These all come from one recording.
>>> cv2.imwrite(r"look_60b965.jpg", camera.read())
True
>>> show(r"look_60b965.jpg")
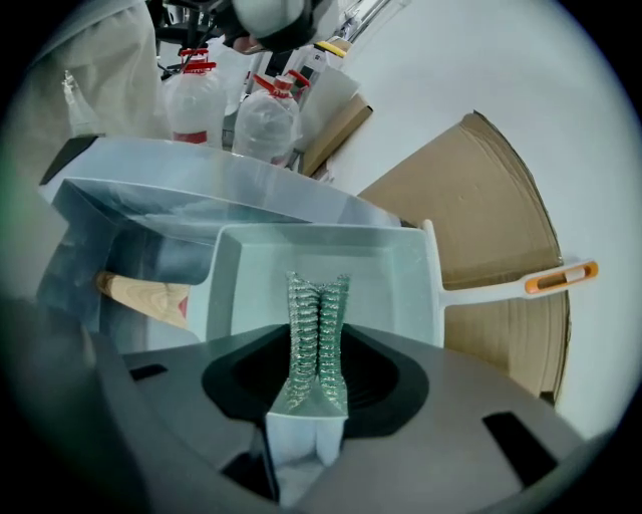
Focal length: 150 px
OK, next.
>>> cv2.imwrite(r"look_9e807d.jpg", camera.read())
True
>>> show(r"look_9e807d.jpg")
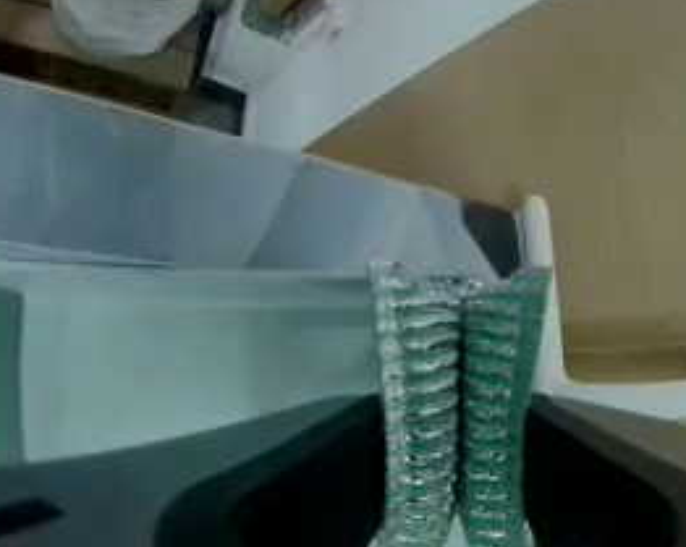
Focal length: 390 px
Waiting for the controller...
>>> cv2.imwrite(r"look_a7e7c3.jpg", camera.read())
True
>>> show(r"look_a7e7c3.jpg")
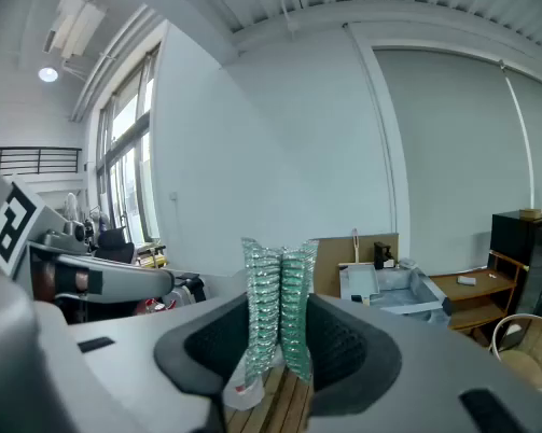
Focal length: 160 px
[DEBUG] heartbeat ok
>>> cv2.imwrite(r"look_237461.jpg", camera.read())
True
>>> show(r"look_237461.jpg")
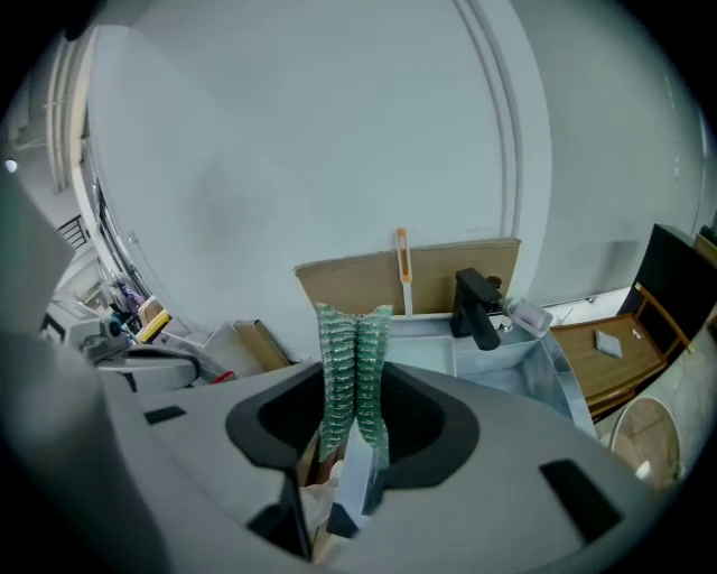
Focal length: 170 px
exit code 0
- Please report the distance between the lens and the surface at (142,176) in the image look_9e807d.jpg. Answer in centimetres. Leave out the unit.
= 13.4
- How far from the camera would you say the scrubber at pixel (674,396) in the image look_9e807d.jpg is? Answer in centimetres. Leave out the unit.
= 14.8
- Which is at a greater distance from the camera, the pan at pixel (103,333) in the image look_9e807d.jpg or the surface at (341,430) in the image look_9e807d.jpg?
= pan at pixel (103,333) in the image look_9e807d.jpg
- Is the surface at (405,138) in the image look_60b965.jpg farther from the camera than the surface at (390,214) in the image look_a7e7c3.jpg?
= Nope
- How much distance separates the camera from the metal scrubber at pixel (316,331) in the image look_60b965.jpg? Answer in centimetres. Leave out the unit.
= 9.7
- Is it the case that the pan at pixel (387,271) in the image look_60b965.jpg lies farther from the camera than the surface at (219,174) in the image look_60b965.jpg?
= Yep
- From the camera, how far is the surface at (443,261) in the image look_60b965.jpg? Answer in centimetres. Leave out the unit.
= 20.8
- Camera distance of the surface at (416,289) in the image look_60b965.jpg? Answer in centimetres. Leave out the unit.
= 12.4
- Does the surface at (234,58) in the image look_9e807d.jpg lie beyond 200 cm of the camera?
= Nope
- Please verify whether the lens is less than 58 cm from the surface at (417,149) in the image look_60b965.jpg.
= Yep
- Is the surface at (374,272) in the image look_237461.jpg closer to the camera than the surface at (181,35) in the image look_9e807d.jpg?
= Yep
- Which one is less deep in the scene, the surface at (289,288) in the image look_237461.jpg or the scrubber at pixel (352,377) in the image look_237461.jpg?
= scrubber at pixel (352,377) in the image look_237461.jpg
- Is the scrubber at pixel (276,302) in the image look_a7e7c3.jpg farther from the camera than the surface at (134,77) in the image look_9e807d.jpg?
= Nope
